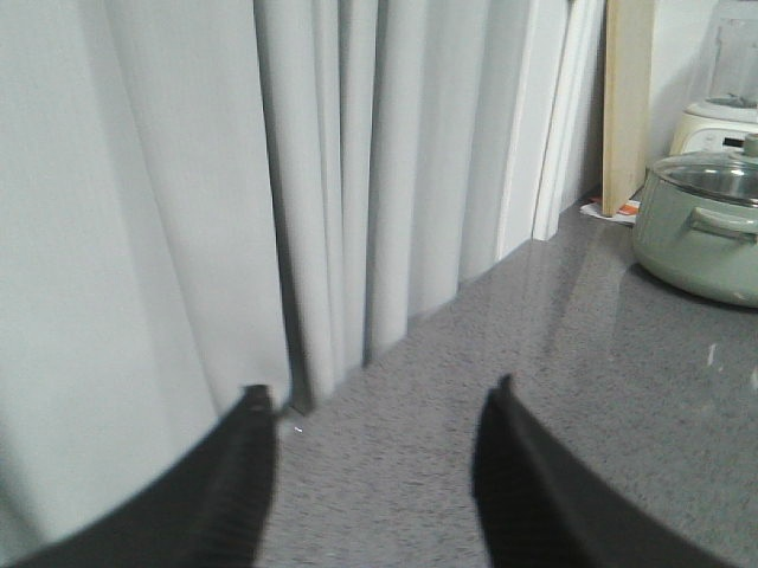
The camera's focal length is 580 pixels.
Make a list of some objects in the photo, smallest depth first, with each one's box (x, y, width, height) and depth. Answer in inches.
1. white curtain: [0, 0, 529, 541], 15.6 in
2. green cooking pot: [632, 136, 126, 170], 27.0 in
3. wooden cutting board: [603, 0, 52, 217], 35.7 in

